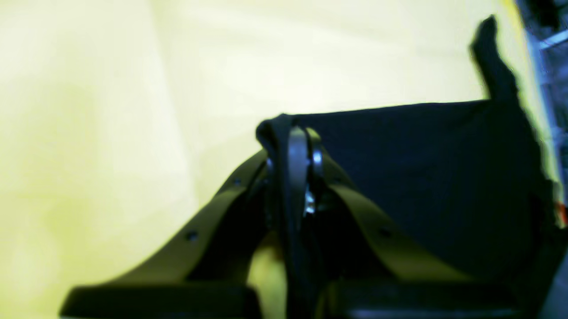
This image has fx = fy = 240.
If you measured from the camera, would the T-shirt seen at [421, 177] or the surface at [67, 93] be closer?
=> the surface at [67, 93]
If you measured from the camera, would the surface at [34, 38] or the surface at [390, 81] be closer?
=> the surface at [34, 38]
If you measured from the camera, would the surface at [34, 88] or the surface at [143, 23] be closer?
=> the surface at [34, 88]
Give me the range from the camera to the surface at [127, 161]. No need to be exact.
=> 10 centimeters
